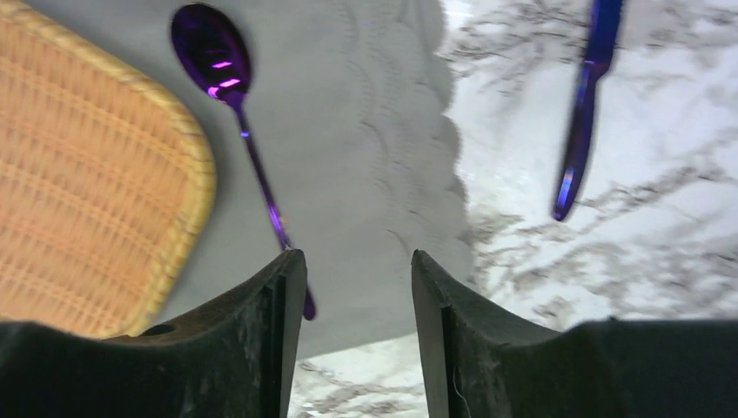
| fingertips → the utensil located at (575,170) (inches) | 7.2 |
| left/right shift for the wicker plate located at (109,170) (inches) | 6.2 left |
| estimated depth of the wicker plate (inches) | 9.1 |
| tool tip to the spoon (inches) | 5.8 |
